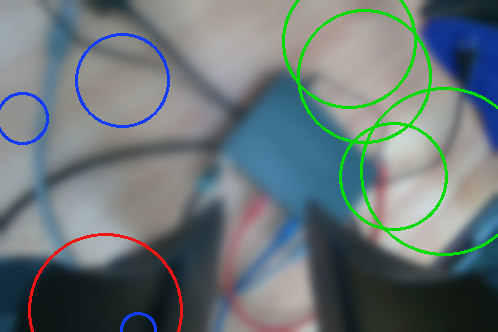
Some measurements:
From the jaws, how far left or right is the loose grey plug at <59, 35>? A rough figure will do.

Left: 16 cm.

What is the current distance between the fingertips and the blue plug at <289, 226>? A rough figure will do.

About 17 cm.

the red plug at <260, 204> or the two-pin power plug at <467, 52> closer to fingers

The red plug.

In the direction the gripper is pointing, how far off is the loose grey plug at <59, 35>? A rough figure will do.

About 14 cm.

